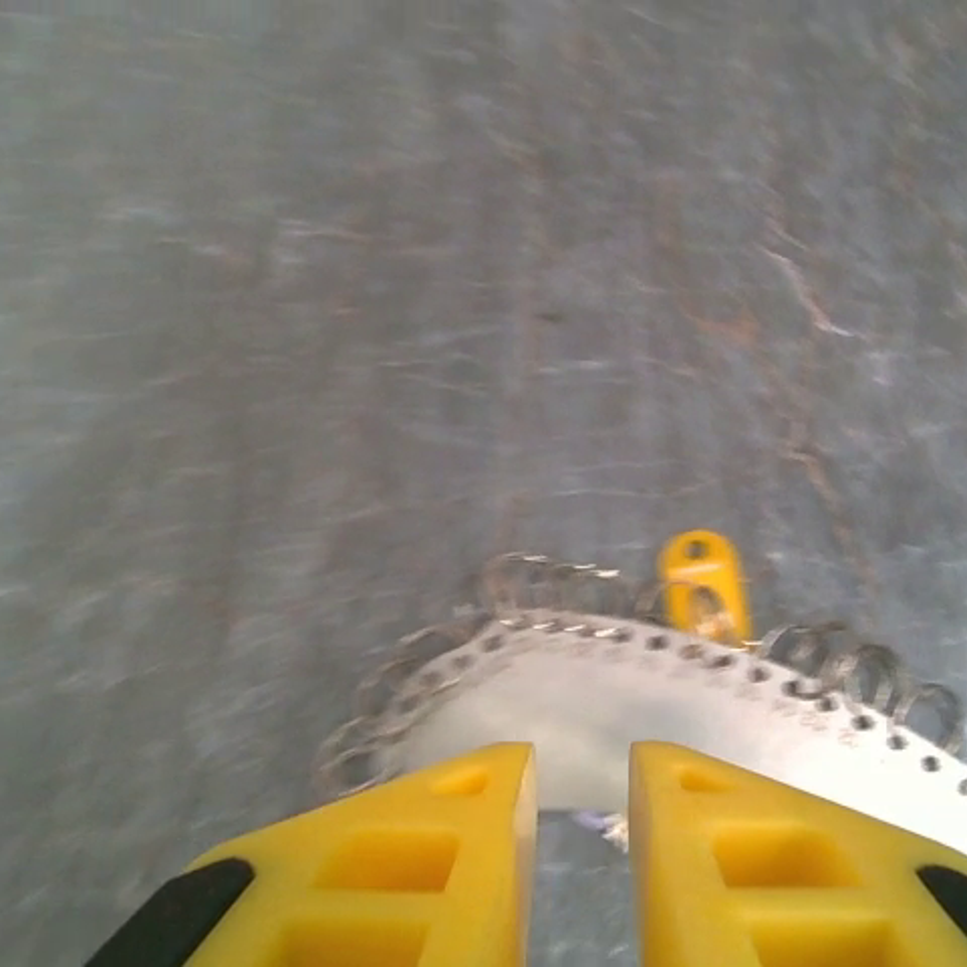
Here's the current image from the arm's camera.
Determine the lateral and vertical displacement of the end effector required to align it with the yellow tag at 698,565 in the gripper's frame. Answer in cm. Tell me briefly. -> Go 3.5 centimetres to the right and 5.2 centimetres down.
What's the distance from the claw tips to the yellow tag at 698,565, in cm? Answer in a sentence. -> The yellow tag at 698,565 is located 14.7 centimetres from the end effector's fingertips.
